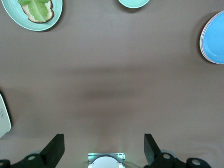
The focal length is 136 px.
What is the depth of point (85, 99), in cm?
60.3
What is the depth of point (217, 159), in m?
0.743
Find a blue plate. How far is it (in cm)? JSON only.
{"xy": [214, 36], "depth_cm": 51.9}
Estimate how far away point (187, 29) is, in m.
0.522
